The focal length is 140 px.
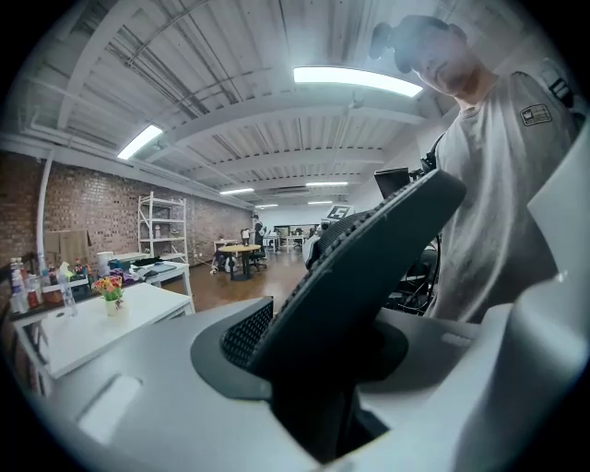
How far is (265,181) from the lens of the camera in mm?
4557

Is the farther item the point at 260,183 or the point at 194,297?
the point at 260,183

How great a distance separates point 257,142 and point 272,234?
2845mm

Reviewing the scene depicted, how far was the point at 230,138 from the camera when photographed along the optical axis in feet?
7.31

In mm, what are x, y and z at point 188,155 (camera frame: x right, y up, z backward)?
(-2040, 1500, -2047)

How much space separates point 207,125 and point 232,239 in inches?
152.35

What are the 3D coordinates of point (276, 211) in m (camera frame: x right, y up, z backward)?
(-0.664, 0.753, -4.540)

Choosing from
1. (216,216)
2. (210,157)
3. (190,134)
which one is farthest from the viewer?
(216,216)

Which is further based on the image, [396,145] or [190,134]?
[396,145]

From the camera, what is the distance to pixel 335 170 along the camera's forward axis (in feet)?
13.27

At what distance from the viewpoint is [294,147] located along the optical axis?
9.126ft

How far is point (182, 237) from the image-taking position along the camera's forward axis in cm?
277.0

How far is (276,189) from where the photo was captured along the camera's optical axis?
14.719 ft

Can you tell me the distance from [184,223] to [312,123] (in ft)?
11.47

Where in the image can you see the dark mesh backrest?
[369, 268]

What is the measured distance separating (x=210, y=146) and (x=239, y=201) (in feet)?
7.48

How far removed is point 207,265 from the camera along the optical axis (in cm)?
380.3

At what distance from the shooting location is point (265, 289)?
2420mm
